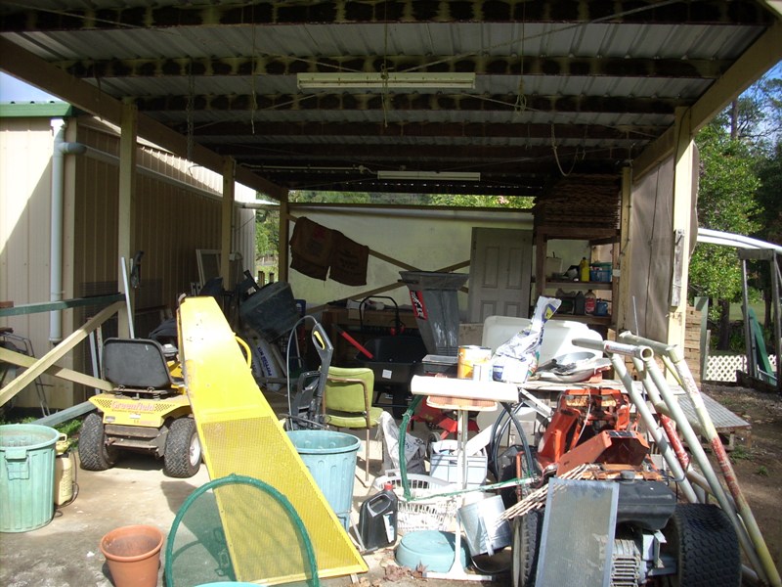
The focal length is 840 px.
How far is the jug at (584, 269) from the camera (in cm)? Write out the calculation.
Edge pixels: (584, 257), (584, 282)
Physical size ≈ 27.4 cm
Size in pixels = 282 - 257 = 25 px
Depth = focal length · physical size / size in pixels = 840 · 27.4 / 25 = 920.6 cm
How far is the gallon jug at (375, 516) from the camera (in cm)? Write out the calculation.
Edge pixels: (379, 491), (377, 549)
Physical size ≈ 32.1 cm
Size in pixels = √((379 - 377)² + (549 - 491)²) = 58 px
Depth = focal length · physical size / size in pixels = 840 · 32.1 / 58 = 464.9 cm
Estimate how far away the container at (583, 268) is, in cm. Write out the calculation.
Edge pixels: (584, 257), (583, 282)
Physical size ≈ 27.3 cm
Size in pixels = √((584 - 583)² + (282 - 257)²) = 25 px
Depth = focal length · physical size / size in pixels = 840 · 27.3 / 25 = 917.3 cm
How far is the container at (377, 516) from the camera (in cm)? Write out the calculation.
Edge pixels: (380, 490), (378, 549)
Physical size ≈ 32.1 cm
Size in pixels = √((380 - 378)² + (549 - 490)²) = 59 px
Depth = focal length · physical size / size in pixels = 840 · 32.1 / 59 = 457.0 cm
